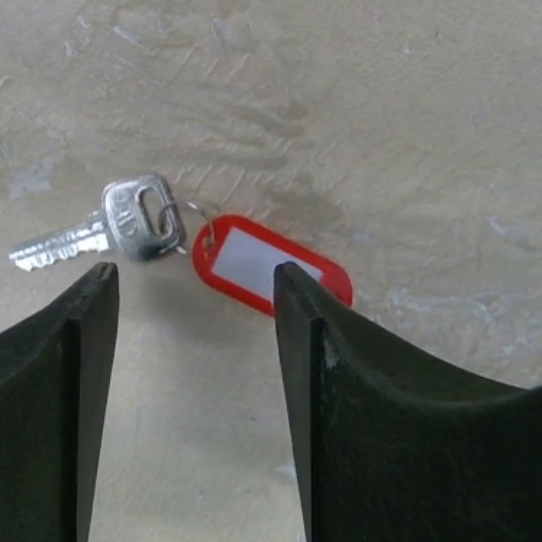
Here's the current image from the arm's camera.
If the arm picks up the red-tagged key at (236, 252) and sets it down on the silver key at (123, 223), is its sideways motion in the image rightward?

no

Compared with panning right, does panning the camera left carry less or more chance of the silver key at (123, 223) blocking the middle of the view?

more

